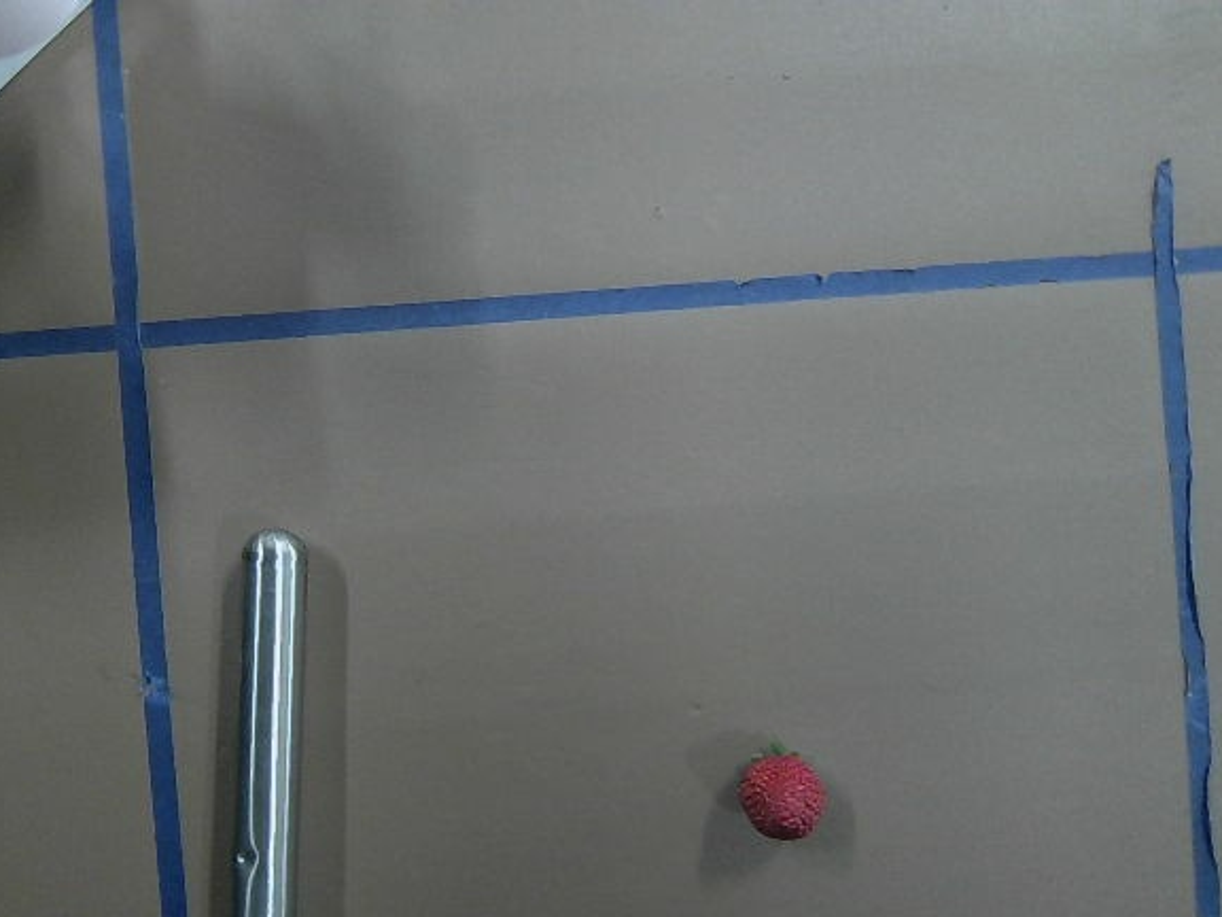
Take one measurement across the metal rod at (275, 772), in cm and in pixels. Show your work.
Physical size ≈ 2.0 cm
Opposite edges: (241, 772), (298, 773)
Size in the image = √((298 - 241)² + (773 - 772)²) = 57 px
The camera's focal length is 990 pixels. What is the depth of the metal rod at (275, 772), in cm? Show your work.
Distance = focal length × physical size / size in the image = 990 × 2.0 / 57 = 34.7 cm
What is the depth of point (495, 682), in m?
0.38
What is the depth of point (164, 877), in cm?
37.6
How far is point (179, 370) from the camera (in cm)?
37.5
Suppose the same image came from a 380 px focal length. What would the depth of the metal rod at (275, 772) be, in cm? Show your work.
Distance = focal length × physical size / size in the image = 380 × 2.0 / 57 = 13.3 cm
